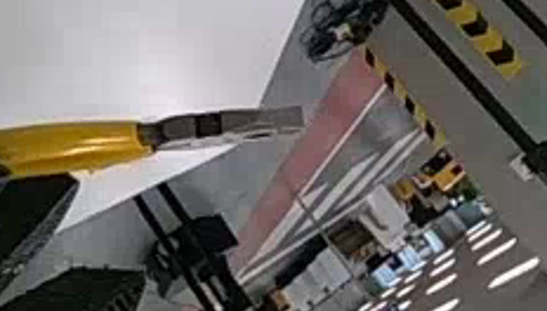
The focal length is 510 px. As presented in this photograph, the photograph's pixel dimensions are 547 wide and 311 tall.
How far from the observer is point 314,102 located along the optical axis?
357.5 cm

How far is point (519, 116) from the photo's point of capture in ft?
7.82

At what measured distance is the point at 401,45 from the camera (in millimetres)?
2777

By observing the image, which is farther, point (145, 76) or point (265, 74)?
point (265, 74)

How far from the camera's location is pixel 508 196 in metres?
2.57

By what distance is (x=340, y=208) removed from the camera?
850.5 centimetres

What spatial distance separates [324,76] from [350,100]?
853 millimetres

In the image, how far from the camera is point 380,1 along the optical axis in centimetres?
266.0

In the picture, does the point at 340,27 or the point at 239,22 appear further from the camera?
the point at 340,27

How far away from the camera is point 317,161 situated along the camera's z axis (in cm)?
498.3

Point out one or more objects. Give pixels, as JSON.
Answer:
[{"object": "pliers", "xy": [67, 147]}]

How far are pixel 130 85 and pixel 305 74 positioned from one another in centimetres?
249.6

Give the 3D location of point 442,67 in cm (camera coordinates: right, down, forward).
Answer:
(90.3, -47.3, 262.6)

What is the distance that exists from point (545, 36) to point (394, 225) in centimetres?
801.5

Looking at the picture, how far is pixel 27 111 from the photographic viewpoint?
54.0 centimetres

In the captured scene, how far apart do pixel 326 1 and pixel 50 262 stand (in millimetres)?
2145

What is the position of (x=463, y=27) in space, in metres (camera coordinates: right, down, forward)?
(0.963, -0.652, 2.461)

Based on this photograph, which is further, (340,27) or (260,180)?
(260,180)
